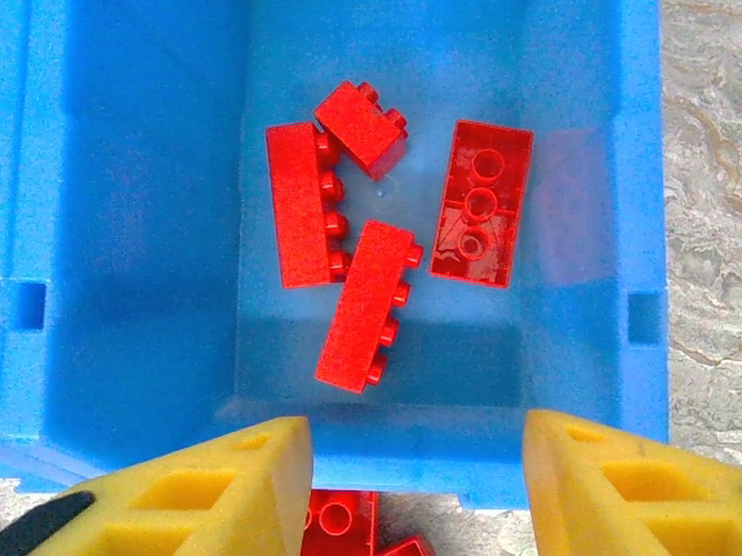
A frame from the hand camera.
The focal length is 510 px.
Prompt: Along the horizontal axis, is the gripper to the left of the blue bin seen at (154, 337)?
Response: No

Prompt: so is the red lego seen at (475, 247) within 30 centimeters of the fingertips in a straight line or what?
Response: Yes

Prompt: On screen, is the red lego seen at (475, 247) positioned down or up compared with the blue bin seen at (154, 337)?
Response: up

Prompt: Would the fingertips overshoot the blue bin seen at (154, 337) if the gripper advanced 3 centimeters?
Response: No

